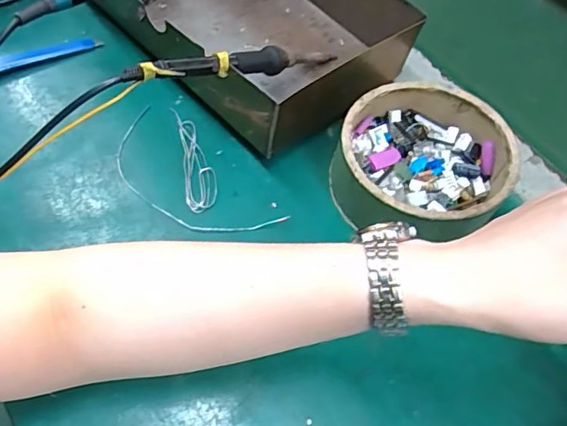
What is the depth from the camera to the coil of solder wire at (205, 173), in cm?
41.1
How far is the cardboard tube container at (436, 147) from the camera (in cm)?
39.1
